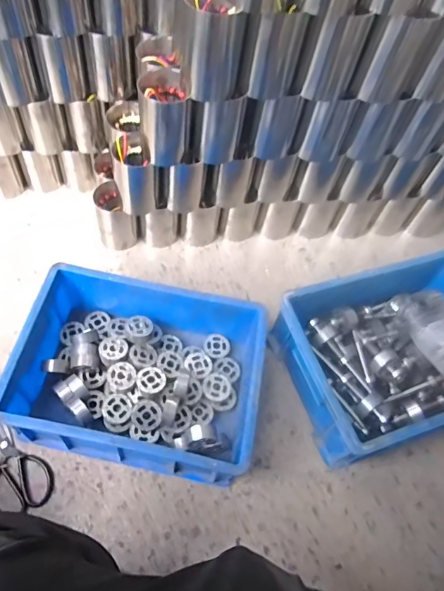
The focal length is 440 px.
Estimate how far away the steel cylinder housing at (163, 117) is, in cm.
78.7
